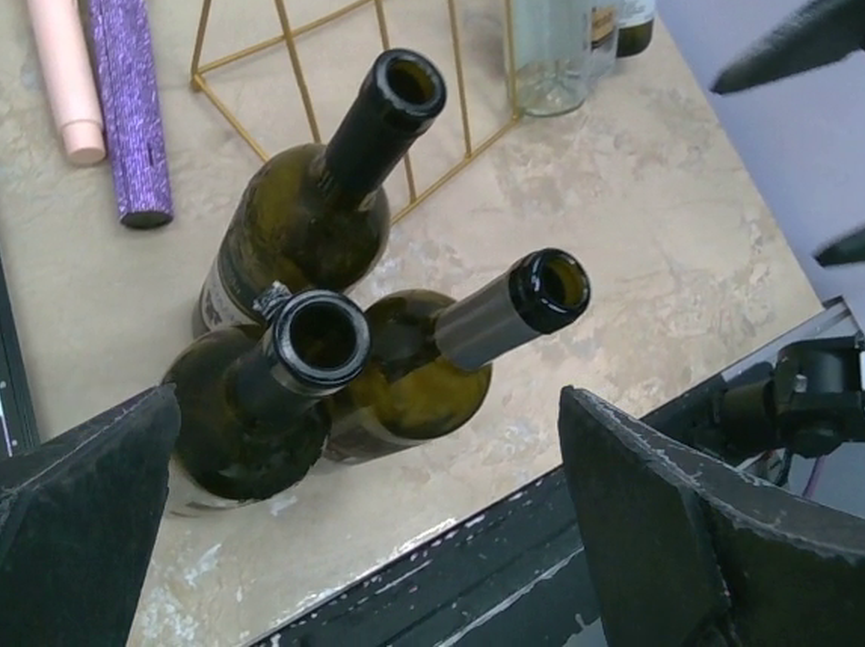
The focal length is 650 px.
<question>What left-right shift would put the TCP in line with the bottles at (257,406), in m? Format: JSON Count right as positive.</question>
<answer>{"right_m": -0.041}</answer>
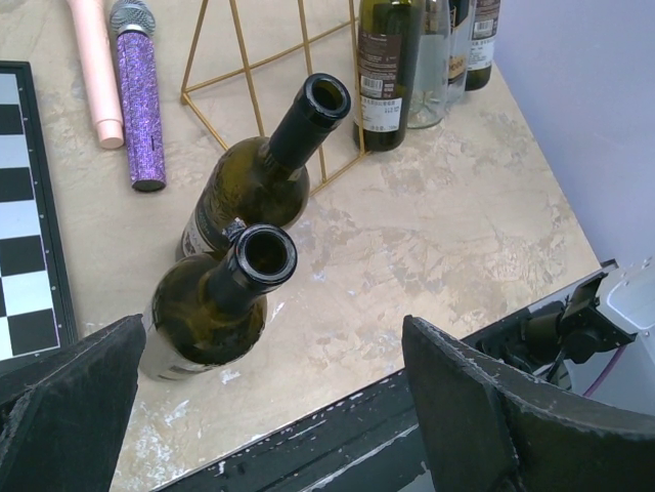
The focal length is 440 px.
<question>What left-right shift would put the TCP in line with the dark bottle at (209,309), in m? Format: JSON Positive means right.</question>
<answer>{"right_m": -0.041}</answer>
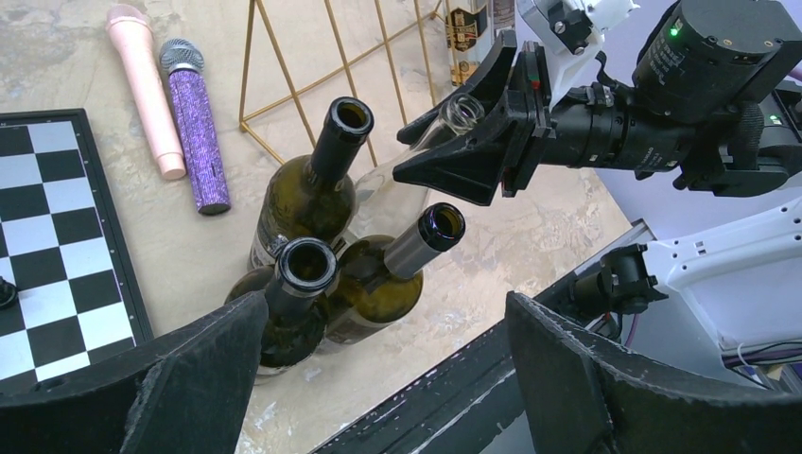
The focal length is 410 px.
<question>What left-right shift would put the TCP in line with the dark bottles at (293,312), in m? Format: JSON Positive means right.</question>
<answer>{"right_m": -0.056}</answer>
